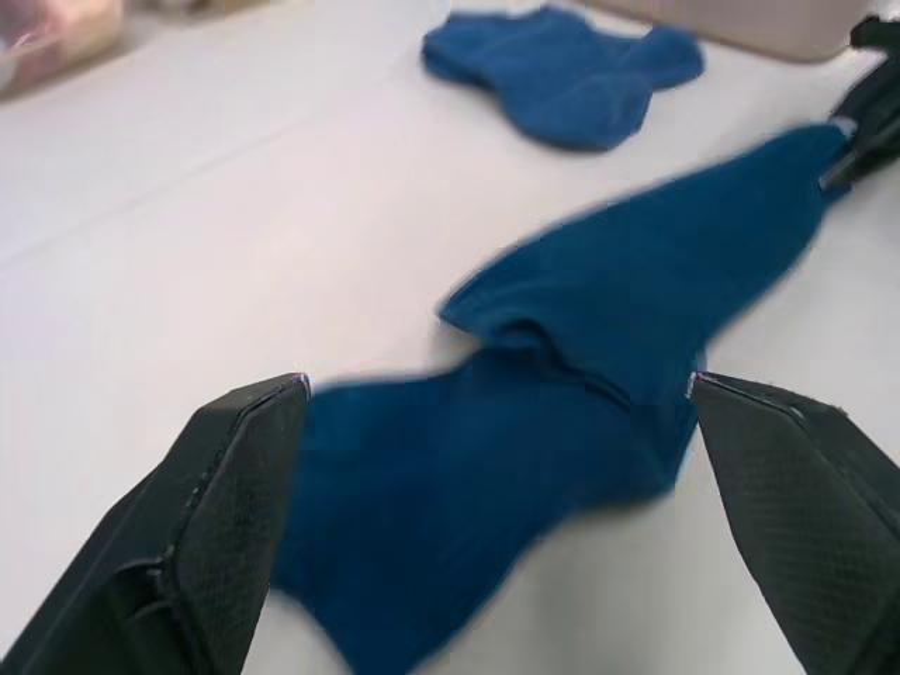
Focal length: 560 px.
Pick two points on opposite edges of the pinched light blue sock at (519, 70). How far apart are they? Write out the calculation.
Physical size ~ 14.3 cm
Endpoints: (422, 54), (652, 93)
Size in pixels = sqrt((652 - 422)**2 + (93 - 54)**2) = 233 px
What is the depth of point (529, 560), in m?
0.15
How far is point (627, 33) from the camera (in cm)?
39.4
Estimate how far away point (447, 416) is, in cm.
16.4
